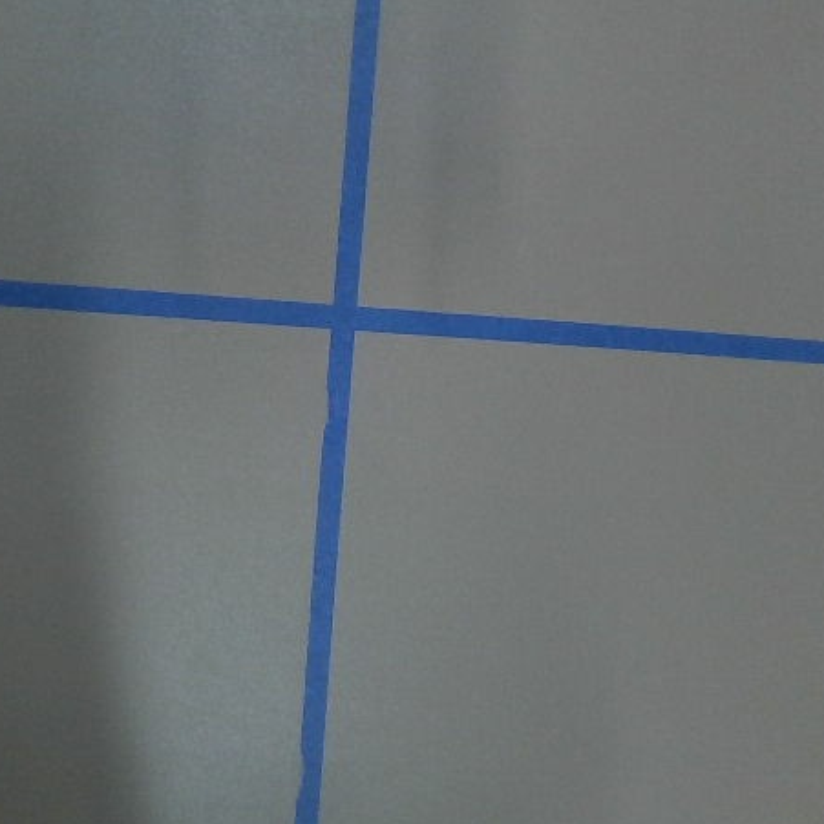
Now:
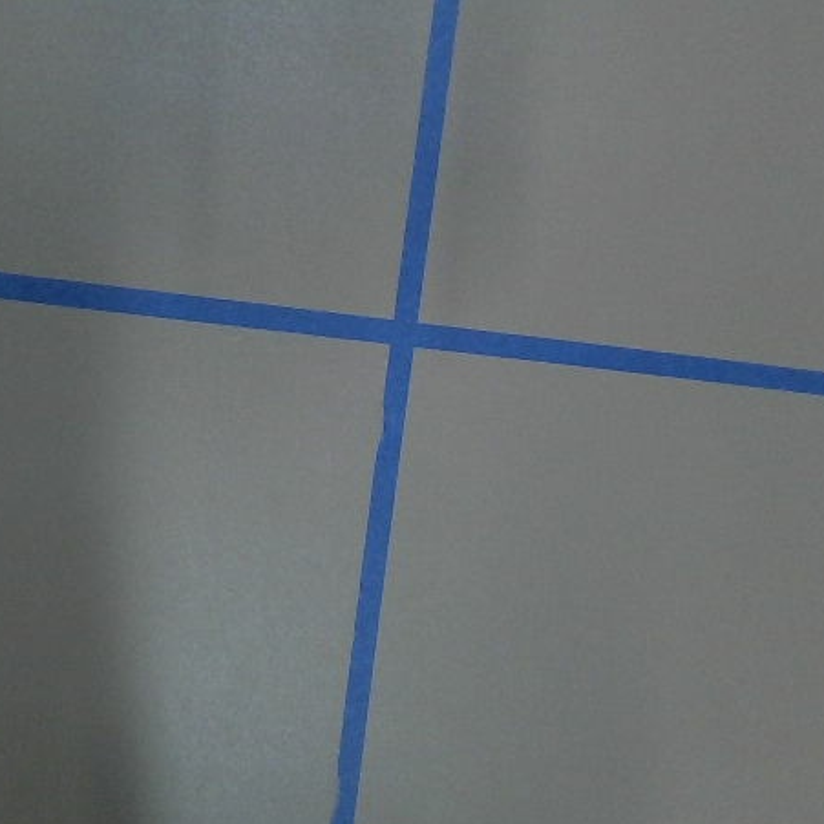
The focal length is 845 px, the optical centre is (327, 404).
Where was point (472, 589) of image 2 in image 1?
[424, 566]
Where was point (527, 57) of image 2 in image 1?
[452, 39]
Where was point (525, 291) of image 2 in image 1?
[462, 271]
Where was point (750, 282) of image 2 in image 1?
[685, 252]
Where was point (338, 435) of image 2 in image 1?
[285, 421]
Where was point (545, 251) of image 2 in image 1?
[480, 230]
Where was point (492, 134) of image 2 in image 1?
[422, 117]
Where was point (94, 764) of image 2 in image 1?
[59, 754]
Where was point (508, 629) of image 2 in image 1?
[462, 604]
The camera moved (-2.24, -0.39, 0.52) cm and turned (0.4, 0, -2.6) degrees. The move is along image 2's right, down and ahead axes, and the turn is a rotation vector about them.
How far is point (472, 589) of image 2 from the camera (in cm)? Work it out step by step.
Match in image 1: (424, 566)
Lens distortion: small
Without the rotation = (424, 566) rotated by (-0.4, 0, 2.6) degrees = (417, 576)
Parallax in x = 417 - 472 = -55 px
Pixels from centre = 417 - 327 = 90 px
Depth = (focal length * move right - pixels from centre * move ahead) / parallax = (845 * (-2.24) - 90 * 0.52) / (-55) = (-1892.8 - 46.8) / (-55) = -1939.6 / (-55) = 35.3 cm
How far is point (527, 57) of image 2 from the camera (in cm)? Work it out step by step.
Match in image 1: (452, 39)
Lens distortion: small
Without the rotation = (452, 39) rotated by (-0.4, 0, 2.6) degrees = (468, 52)
Parallax in x = 468 - 527 = -59 px
Pixels from centre = 468 - 327 = 141 px
Depth = (focal length * move right - pixels from centre * move ahead) / parallax = (845 * (-2.24) - 141 * 0.52) / (-59) = (-1892.8 - 73.32) / (-59) = -1966.12 / (-59) = 33.3 cm
